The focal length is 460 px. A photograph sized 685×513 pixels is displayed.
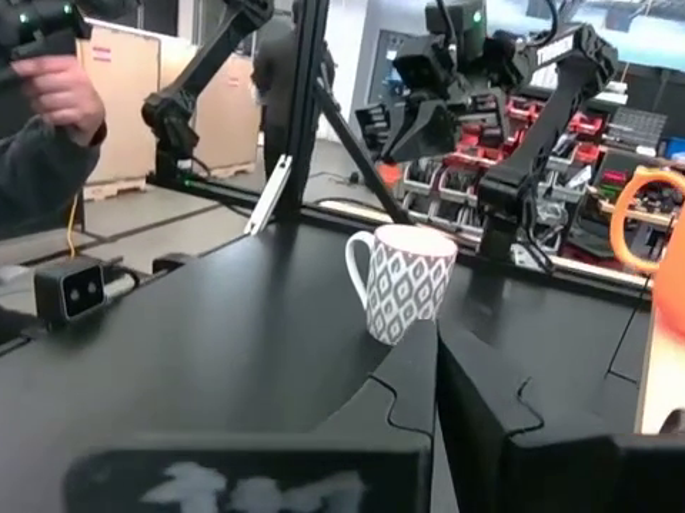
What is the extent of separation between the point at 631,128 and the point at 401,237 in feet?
11.12

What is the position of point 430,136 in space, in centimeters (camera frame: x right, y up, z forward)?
(9.5, 13.0, 48.7)

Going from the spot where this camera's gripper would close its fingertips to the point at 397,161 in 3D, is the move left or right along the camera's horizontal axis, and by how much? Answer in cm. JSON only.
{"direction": "right", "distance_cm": 3.7}

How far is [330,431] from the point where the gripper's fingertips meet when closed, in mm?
55

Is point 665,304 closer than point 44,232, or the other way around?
point 665,304

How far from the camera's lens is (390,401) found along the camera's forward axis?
2.56 inches

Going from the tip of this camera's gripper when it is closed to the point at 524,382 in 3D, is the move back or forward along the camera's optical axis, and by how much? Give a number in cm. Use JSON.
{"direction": "back", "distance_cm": 3.9}

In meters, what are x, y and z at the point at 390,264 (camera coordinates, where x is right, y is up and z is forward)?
(0.045, -0.007, 0.421)

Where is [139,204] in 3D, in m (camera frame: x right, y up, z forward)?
(-1.323, 0.342, 3.142)

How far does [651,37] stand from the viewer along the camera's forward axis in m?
3.31

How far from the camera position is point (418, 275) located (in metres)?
0.42

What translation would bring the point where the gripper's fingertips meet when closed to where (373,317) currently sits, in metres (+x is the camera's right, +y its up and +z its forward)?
(0.010, -0.041, 0.346)

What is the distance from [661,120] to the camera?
3.01 m

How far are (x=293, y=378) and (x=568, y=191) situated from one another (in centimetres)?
181.8

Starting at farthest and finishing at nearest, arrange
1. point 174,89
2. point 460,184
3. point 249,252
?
point 460,184 > point 174,89 > point 249,252

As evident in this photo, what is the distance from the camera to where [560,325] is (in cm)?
55.1

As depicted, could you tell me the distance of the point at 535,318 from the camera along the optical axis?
1.833ft

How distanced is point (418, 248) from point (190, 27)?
13.579 feet

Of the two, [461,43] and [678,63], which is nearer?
[461,43]

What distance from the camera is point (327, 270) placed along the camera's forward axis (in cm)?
61.4

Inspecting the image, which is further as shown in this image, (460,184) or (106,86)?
(106,86)

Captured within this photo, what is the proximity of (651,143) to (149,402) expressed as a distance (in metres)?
3.66

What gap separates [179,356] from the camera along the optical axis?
406 millimetres

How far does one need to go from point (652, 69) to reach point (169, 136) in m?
3.75

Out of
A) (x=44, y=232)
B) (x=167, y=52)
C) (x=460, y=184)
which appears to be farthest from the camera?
(x=167, y=52)

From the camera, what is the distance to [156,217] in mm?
2962

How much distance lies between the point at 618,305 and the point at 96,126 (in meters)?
0.79
